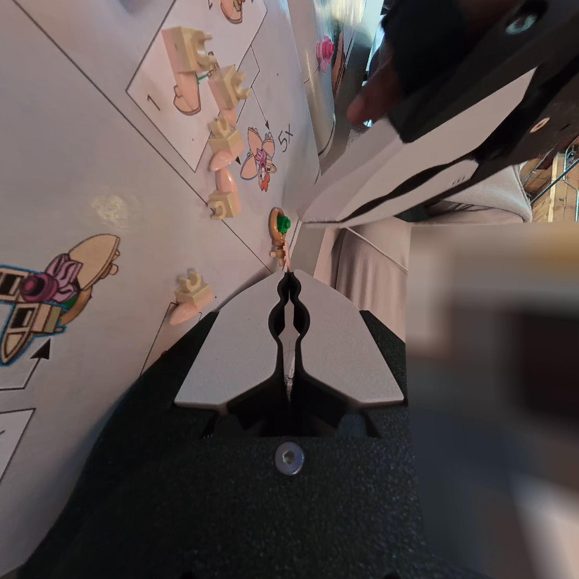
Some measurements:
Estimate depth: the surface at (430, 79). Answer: I'd estimate 9.0 centimeters.
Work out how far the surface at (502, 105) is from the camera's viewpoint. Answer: Depth: 8.6 centimeters.
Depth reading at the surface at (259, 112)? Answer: It's 10.4 centimeters away.
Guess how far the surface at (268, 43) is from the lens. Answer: It's about 10.0 centimeters away.
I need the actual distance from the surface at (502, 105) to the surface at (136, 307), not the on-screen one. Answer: It's about 13.8 centimeters.
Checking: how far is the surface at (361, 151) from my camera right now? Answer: Somewhere near 9.9 centimeters.
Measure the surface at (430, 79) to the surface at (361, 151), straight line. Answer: About 3.3 centimeters, straight-line.
